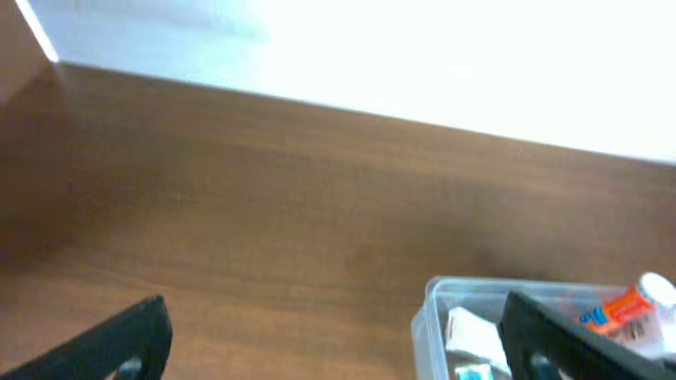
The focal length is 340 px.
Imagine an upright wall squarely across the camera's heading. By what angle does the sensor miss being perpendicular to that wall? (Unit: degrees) 40
